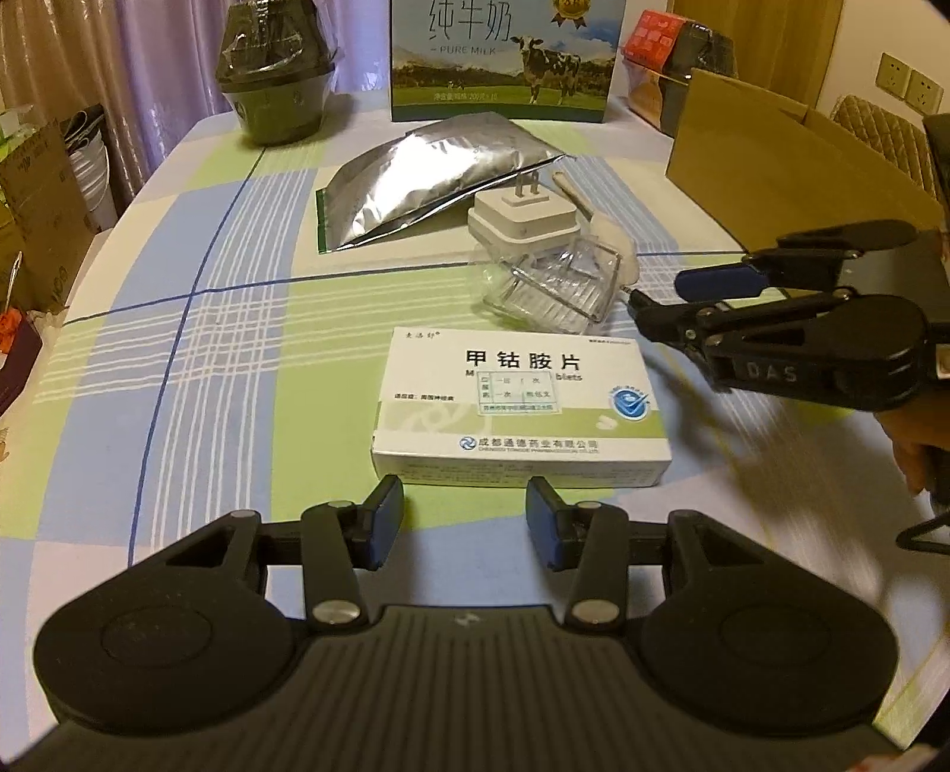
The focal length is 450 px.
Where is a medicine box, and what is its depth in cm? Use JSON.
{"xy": [520, 404], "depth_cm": 17.6}
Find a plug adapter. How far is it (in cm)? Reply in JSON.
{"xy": [523, 223], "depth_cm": 25.4}
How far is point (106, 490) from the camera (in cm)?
15.8
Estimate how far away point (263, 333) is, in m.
0.229
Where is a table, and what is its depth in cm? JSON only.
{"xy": [226, 369], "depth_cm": 21.1}
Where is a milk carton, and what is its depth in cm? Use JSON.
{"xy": [505, 60], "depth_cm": 39.7}
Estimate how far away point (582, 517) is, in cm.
10.2
